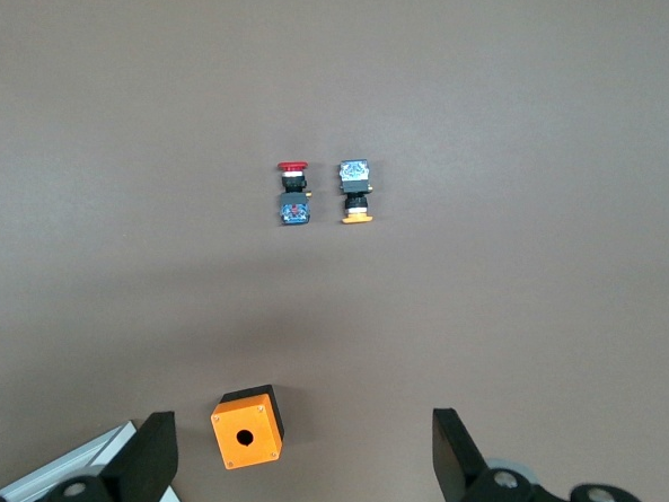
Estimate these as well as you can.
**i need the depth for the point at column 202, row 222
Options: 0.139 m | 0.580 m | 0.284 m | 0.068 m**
0.580 m

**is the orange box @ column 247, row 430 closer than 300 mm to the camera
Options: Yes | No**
No

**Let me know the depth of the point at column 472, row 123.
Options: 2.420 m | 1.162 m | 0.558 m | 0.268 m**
0.558 m

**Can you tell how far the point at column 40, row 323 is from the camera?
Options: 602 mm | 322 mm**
602 mm

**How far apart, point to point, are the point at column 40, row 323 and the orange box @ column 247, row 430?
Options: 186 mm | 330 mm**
330 mm

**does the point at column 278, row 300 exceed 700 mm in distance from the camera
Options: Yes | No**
No

